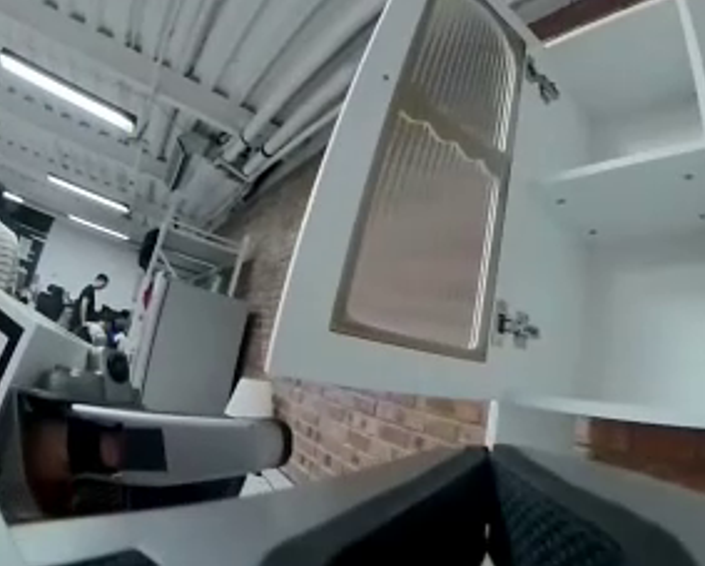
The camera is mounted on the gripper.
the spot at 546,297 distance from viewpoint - 0.517 meters
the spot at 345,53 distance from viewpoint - 1.682 meters
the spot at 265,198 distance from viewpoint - 3.233 meters
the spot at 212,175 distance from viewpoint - 3.519 meters
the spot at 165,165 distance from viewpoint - 4.216 meters
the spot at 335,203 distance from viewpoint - 0.357 meters
